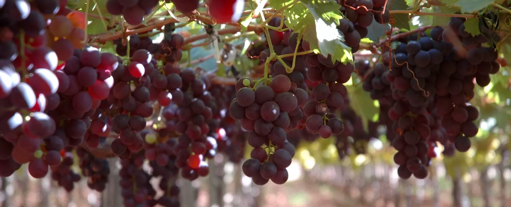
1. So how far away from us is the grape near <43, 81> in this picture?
518mm.
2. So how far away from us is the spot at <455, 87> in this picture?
804mm.
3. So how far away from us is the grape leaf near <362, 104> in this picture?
1101mm.
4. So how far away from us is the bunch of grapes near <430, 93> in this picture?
811mm.
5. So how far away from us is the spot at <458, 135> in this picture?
849mm.
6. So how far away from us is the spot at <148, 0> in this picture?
548mm.
